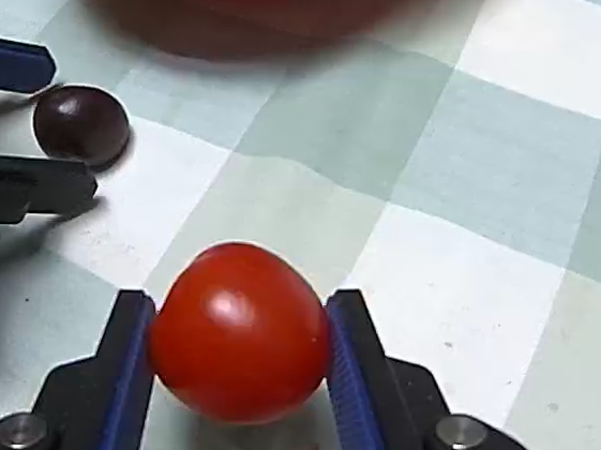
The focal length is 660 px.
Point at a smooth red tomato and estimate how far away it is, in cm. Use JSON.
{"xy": [243, 329], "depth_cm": 10.3}
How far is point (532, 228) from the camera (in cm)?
16.6
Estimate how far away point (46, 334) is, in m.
0.18
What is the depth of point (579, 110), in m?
0.18
